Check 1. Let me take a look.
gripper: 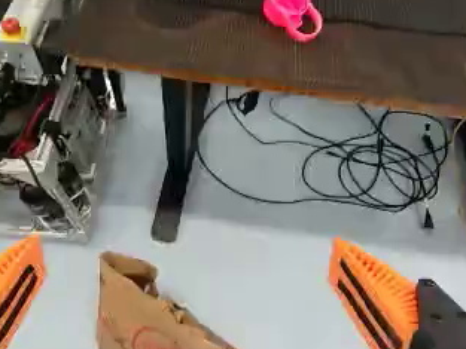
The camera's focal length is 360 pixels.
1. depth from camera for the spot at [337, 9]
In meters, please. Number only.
0.459
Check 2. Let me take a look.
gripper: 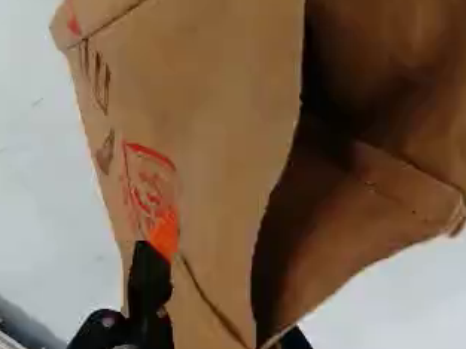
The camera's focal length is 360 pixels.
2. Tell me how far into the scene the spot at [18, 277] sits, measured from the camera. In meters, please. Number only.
0.528
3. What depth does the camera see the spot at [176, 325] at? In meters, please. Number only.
0.102
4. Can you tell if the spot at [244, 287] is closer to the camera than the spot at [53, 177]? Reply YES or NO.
YES
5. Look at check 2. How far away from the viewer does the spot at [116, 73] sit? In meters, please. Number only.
0.121
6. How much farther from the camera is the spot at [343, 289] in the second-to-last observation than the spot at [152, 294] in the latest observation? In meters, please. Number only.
0.049
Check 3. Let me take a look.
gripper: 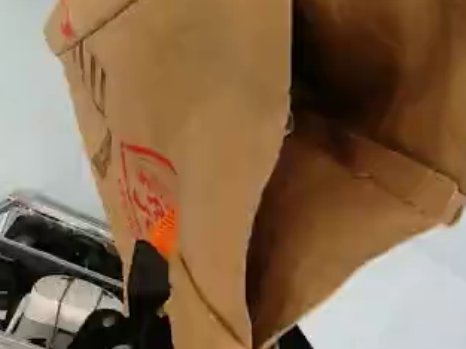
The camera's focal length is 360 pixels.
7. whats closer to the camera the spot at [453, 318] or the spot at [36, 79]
spot at [36, 79]
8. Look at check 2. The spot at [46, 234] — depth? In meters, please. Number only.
0.509
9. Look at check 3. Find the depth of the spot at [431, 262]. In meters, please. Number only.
1.191
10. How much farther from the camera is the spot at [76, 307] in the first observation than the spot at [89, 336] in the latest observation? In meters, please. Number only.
0.720
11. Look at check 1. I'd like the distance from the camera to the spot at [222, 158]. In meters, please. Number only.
1.103
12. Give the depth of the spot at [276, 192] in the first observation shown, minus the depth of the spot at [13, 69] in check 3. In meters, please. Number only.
0.218
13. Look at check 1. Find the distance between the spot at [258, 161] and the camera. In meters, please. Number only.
1.113
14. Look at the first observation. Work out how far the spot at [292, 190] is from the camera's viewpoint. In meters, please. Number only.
1.074
